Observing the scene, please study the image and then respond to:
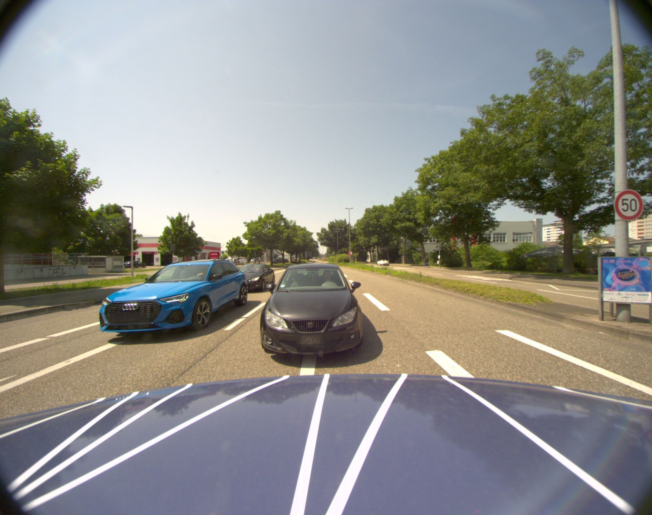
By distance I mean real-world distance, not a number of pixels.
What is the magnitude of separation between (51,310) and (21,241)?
162 inches

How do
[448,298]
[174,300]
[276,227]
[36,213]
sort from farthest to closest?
[276,227]
[36,213]
[448,298]
[174,300]

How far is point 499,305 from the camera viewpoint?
663 cm

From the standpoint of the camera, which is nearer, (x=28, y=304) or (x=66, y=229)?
(x=28, y=304)

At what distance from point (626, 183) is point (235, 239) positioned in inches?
2317

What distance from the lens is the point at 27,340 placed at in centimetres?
536

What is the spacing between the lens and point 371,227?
60.1 meters

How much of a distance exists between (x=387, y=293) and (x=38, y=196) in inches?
611

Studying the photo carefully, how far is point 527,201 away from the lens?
1808cm

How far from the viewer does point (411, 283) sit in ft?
44.0

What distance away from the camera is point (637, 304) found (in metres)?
8.41

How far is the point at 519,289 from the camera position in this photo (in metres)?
11.8

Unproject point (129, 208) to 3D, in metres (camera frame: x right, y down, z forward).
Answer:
(-15.18, -3.98, 17.55)

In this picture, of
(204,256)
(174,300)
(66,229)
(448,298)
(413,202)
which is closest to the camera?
(174,300)

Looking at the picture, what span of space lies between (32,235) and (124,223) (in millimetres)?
26658

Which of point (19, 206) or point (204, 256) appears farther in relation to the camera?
point (204, 256)

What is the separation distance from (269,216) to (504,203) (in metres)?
34.9

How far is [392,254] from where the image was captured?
219 ft

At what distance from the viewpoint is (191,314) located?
4.85 m

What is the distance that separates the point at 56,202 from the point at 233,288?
10.4 meters

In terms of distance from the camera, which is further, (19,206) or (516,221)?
(516,221)

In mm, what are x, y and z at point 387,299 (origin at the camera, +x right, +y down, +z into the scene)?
(2365, 1529, 8980)

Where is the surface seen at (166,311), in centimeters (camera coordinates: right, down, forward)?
(-310, 100, 442)
